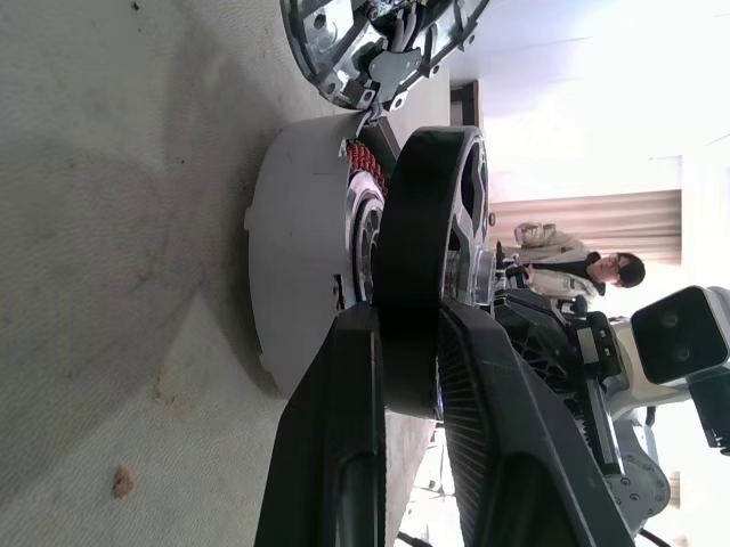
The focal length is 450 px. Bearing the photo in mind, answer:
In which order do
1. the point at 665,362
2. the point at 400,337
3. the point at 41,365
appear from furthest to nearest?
the point at 665,362 → the point at 400,337 → the point at 41,365

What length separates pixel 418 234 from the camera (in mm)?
98

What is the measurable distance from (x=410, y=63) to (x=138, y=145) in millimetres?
67

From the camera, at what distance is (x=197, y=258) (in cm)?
10.0

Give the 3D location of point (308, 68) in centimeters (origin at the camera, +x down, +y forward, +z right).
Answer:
(-4.6, 9.9, -1.2)

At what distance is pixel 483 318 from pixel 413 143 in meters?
0.052

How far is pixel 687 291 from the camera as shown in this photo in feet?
0.696

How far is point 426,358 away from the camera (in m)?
0.097

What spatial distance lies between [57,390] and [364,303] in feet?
0.196

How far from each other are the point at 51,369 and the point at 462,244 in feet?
0.321

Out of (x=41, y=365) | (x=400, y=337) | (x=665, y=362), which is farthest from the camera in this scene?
(x=665, y=362)

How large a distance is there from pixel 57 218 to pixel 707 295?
247 mm

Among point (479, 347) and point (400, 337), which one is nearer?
point (479, 347)

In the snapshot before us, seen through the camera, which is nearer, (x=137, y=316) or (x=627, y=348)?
(x=137, y=316)

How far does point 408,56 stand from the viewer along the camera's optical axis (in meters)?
0.109

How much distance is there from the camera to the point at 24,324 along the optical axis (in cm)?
6.4

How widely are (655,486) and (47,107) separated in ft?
0.955

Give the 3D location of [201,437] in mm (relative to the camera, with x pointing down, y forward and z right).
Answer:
(36, 101, -36)

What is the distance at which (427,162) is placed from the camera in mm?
109

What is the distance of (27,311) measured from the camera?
0.065 meters

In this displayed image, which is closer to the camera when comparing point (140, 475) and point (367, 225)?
point (140, 475)

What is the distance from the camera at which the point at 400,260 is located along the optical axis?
0.321 feet

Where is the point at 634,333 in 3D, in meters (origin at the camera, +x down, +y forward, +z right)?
(0.028, 0.220, 0.135)
